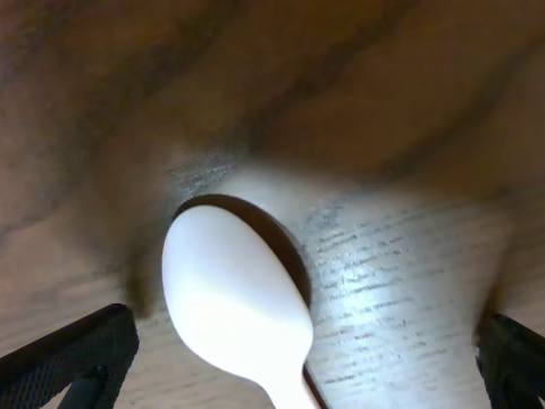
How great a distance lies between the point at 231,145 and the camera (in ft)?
0.250

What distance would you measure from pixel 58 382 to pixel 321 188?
63mm

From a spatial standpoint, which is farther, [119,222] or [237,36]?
[119,222]

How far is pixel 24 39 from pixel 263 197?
5.3 centimetres

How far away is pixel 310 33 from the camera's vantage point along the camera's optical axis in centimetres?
6.4

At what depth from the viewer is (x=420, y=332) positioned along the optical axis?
94mm

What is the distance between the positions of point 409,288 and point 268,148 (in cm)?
4.9

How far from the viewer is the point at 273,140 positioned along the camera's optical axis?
7.4 cm

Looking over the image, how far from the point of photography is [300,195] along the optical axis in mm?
80

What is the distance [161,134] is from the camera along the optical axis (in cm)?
7.7

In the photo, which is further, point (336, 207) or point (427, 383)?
point (427, 383)

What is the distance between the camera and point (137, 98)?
74mm

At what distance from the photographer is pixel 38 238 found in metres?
0.094

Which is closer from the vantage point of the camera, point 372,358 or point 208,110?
point 208,110

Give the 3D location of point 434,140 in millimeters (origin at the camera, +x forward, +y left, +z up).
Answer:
(70, -32, 13)

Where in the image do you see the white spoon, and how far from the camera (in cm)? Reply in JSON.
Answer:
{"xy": [237, 298], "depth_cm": 8.7}

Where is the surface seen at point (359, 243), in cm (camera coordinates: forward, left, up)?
(8.4, -2.0, -0.9)
